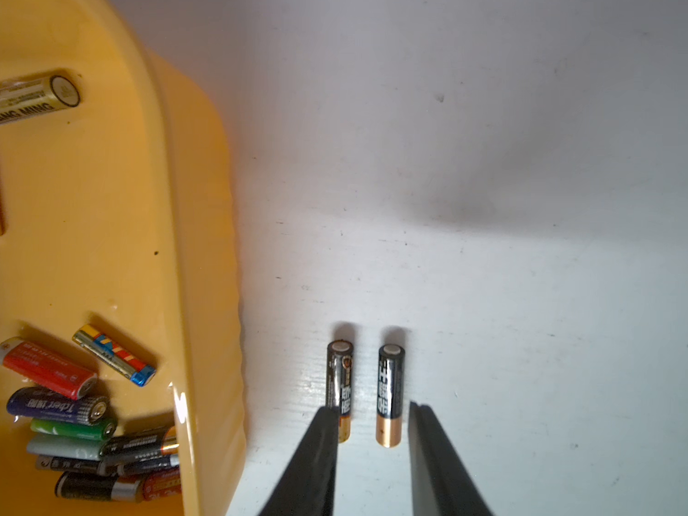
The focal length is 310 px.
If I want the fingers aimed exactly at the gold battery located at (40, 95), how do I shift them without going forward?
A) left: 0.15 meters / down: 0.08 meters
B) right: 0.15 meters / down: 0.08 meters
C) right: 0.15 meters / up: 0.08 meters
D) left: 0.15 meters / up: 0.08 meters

D

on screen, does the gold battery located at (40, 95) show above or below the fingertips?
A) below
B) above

B

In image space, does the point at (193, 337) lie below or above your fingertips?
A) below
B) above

B

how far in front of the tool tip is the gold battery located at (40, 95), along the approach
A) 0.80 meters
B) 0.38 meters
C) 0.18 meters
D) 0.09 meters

D

